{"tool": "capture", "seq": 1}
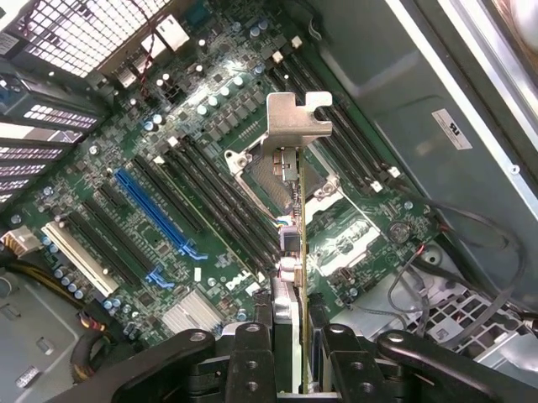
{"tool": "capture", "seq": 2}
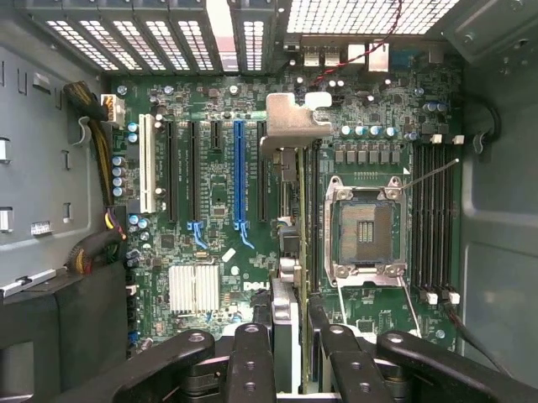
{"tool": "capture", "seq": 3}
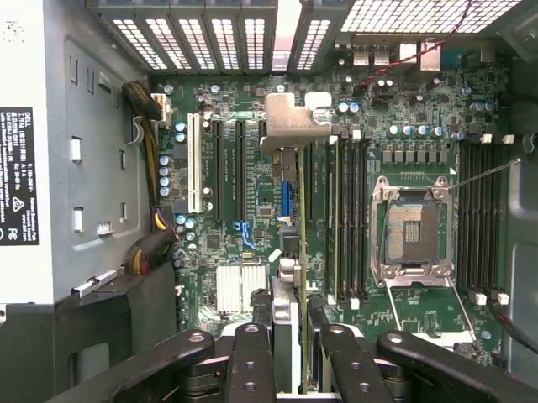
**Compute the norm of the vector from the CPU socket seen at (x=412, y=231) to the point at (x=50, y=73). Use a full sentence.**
The straight-line distance between the CPU socket seen at (x=412, y=231) and the point at (x=50, y=73) is 29.1 cm.

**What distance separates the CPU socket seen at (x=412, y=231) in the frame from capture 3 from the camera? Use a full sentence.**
The depth at the CPU socket seen at (x=412, y=231) in the frame from capture 3 is 30.3 cm.

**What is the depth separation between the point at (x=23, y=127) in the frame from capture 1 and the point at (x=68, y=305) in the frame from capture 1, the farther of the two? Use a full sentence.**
Subtracting the depth of the point at (x=23, y=127) in the frame from capture 1 from that of the point at (x=68, y=305) in the frame from capture 1 gives 9.3 cm.

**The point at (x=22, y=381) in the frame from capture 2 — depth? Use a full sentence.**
In camera coordinates, the point at (x=22, y=381) in the frame from capture 2 has a depth of 17.8 cm.

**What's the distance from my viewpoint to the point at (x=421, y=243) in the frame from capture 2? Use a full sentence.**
From where the picture was taken, the point at (x=421, y=243) in the frame from capture 2 is about 30.8 cm away.

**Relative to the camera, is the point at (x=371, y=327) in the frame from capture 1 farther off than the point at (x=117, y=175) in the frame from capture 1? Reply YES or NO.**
YES

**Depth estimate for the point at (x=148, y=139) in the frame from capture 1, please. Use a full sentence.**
The point at (x=148, y=139) in the frame from capture 1 sits 30.2 cm from the camera.

